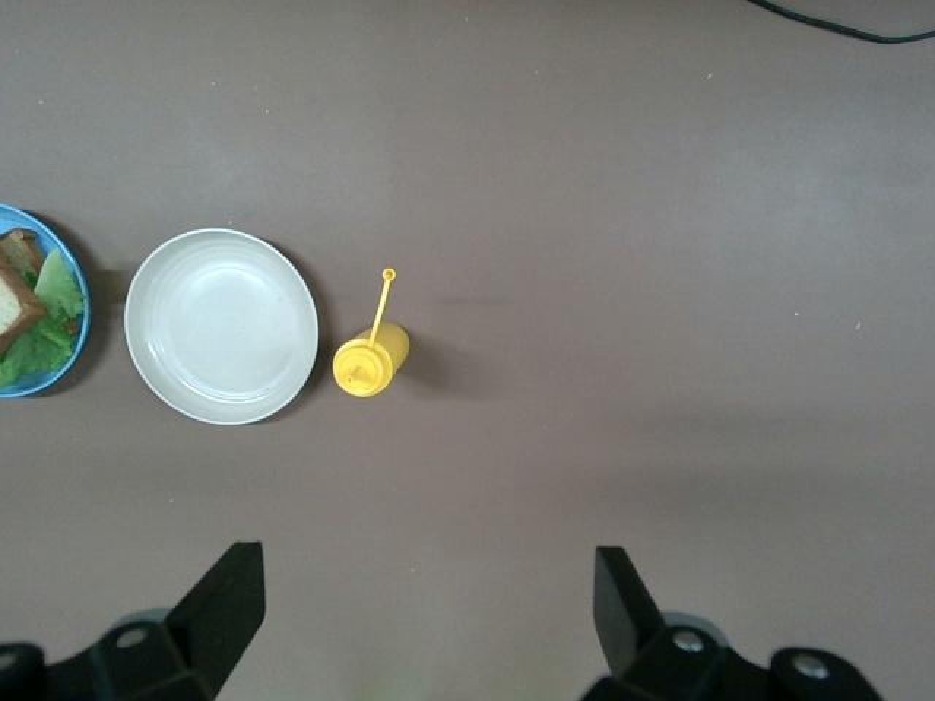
What's the cream plate located at 219,313's width in centimeters? Roughly is fine.
20 cm
Is the yellow squeeze bottle located at 368,361 farther from the camera than the blue plate located at 34,383, or is it the other way around?
the blue plate
Depth reading at the cream plate located at 219,313 in centimeters? Roughly is fine.
58 cm
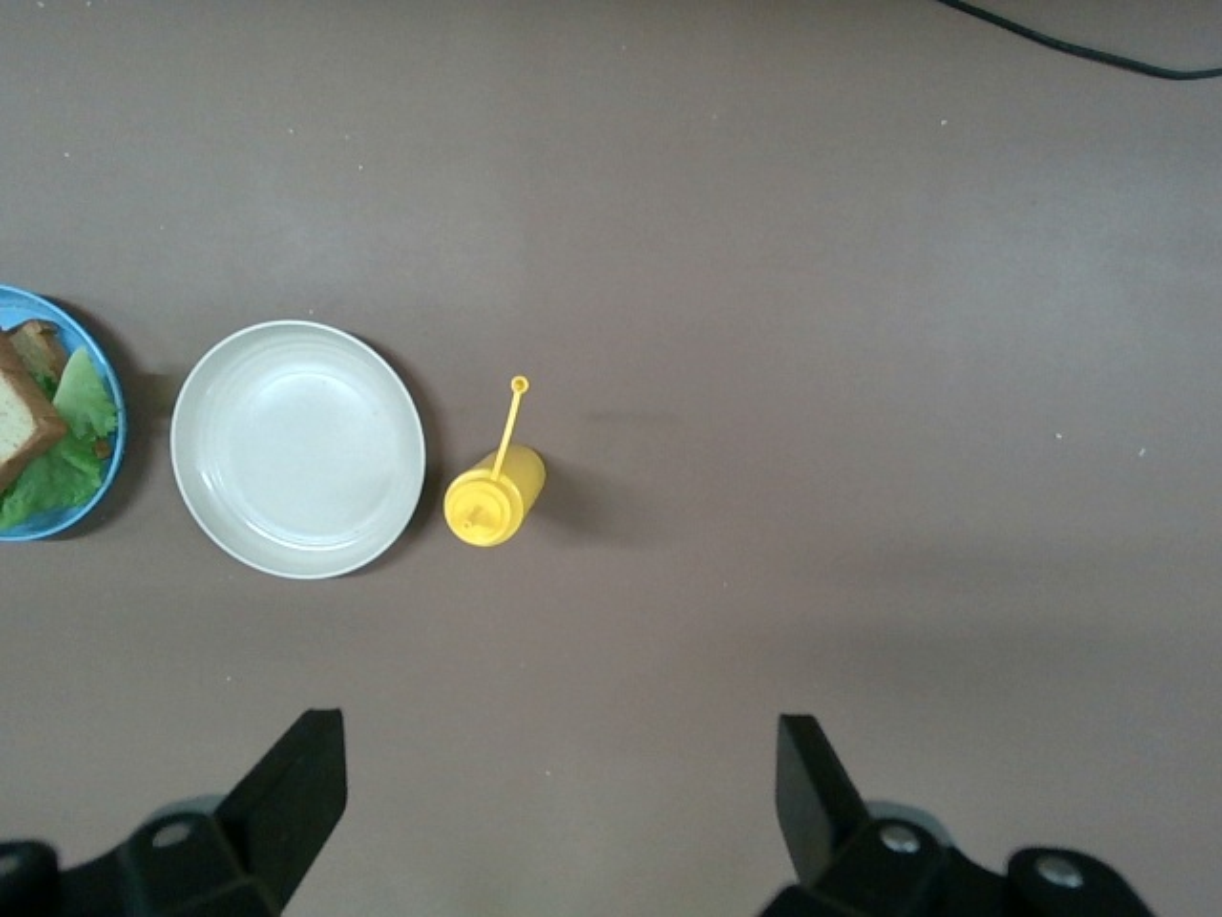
Is the yellow squeeze bottle located at 489,497 farther from the camera than the blue plate located at 20,306, or is it the other way around?
the blue plate
Depth reading at the cream plate located at 294,434 in centimeters? Roughly is fine.
58 cm
